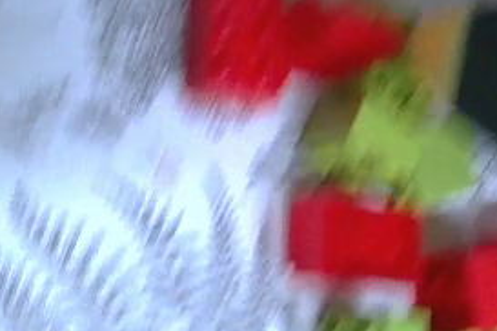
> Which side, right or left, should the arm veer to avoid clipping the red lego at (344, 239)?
left
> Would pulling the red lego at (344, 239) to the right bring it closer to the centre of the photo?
no
